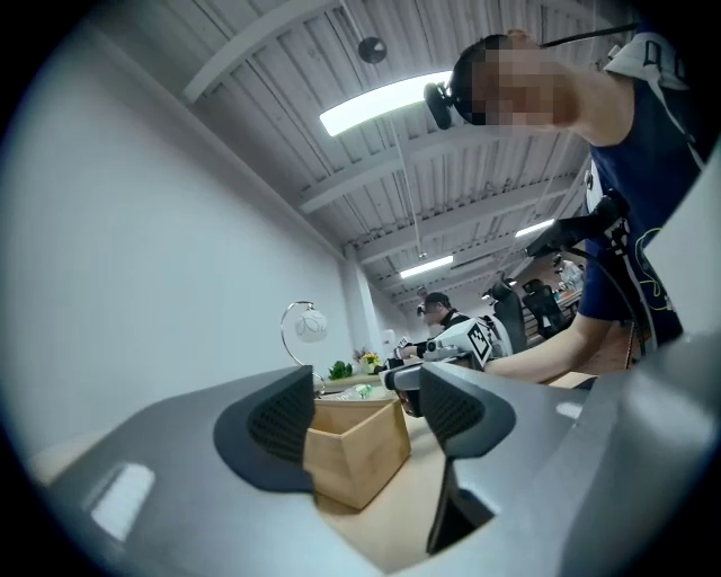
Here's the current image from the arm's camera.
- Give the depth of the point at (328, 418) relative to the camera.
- 25.7 cm.
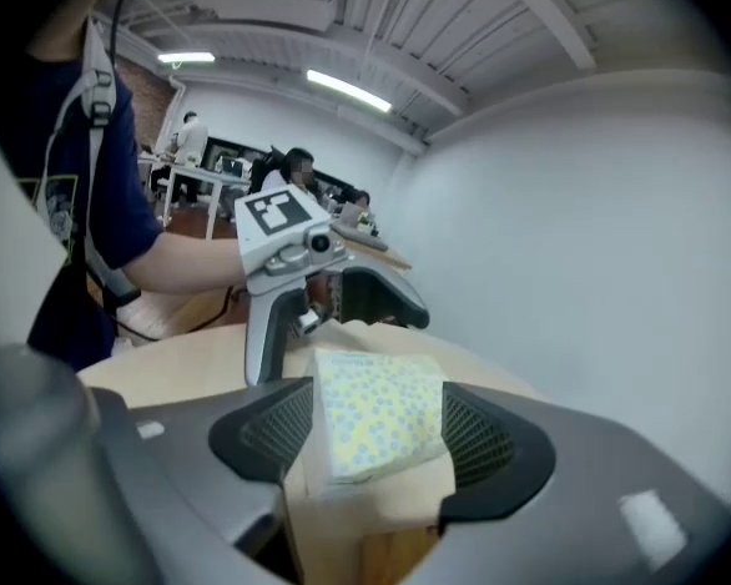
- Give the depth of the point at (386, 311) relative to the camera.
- 19.1 cm.
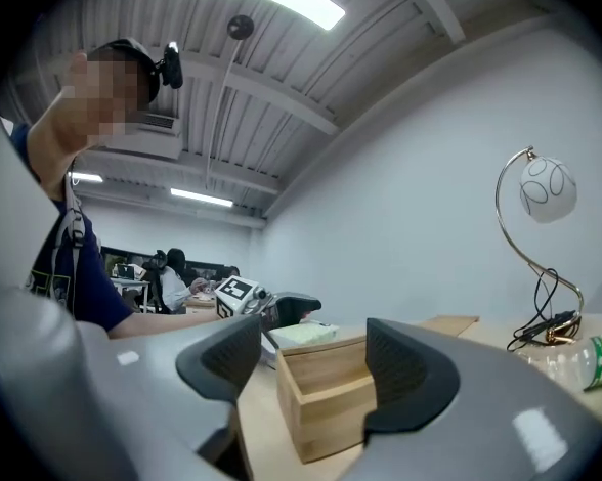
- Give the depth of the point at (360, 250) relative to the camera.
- 141.4 cm.
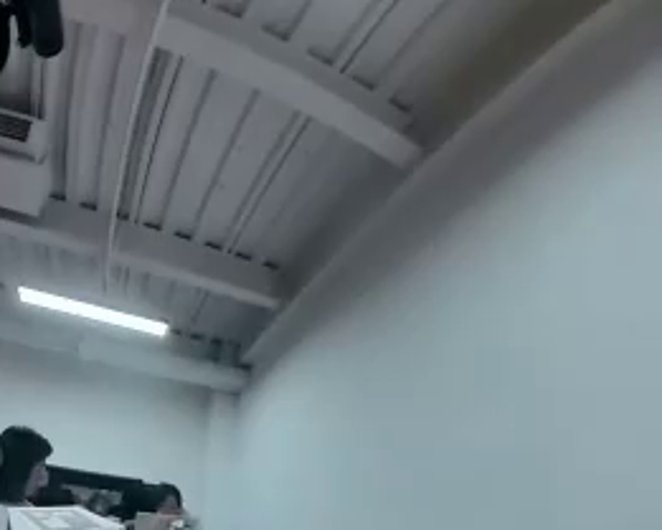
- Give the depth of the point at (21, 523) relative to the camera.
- 18.5 cm.
